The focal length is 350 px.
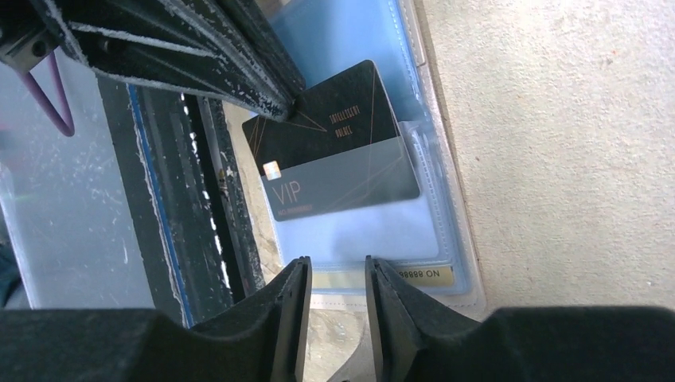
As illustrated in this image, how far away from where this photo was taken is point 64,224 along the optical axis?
401 millimetres

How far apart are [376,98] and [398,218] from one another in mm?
49

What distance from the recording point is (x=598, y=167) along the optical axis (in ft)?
0.36

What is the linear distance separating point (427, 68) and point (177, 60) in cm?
9.9

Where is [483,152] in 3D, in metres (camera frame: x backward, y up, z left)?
(-0.130, 0.016, -0.053)

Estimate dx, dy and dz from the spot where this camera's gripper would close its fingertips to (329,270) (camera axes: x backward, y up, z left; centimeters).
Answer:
(-2.6, -0.2, 0.5)

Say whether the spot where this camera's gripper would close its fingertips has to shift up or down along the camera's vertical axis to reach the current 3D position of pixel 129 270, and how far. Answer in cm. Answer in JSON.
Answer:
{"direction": "down", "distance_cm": 3.5}

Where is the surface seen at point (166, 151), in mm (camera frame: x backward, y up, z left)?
(-251, 32, 129)

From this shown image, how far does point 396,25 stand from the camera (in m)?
0.13

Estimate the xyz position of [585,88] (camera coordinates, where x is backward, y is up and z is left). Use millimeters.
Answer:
(-109, 34, -77)

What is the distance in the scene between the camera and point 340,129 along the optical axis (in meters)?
0.14

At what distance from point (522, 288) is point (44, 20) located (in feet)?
0.65

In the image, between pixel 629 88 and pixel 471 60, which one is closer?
pixel 629 88

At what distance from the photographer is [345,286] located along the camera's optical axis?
171 mm

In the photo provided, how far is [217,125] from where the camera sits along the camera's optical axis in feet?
0.72

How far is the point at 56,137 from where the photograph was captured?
1.205 feet

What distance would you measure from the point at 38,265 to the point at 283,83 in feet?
1.88

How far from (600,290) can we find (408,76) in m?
0.10

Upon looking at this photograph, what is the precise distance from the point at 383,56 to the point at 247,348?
0.12 meters

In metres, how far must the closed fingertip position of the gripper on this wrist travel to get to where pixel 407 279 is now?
0.03

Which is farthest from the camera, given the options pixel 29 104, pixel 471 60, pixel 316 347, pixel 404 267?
pixel 29 104

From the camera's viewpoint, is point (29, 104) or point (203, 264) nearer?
point (203, 264)

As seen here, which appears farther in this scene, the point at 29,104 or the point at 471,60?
the point at 29,104

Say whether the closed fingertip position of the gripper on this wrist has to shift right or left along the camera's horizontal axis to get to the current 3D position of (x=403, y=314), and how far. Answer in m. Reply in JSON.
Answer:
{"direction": "right", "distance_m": 0.017}

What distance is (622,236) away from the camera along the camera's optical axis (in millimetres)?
110

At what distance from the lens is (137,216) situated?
0.29 metres

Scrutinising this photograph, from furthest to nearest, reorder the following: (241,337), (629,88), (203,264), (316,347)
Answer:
(203,264), (316,347), (629,88), (241,337)
